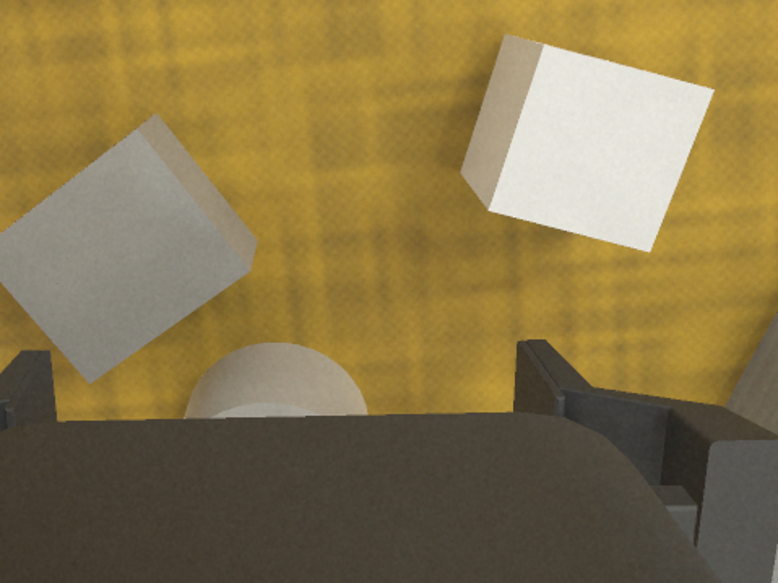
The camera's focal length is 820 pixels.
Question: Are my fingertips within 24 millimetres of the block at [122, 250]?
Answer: Nope

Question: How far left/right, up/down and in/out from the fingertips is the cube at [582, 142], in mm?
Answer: Right by 54 millimetres; up by 54 millimetres; back by 7 millimetres

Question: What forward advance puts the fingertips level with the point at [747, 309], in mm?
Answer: 23 millimetres

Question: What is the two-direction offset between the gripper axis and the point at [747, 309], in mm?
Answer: Right by 106 millimetres; up by 10 millimetres

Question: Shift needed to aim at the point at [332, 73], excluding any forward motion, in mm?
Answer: Right by 10 millimetres; up by 63 millimetres

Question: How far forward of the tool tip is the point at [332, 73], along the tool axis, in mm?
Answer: 27 millimetres

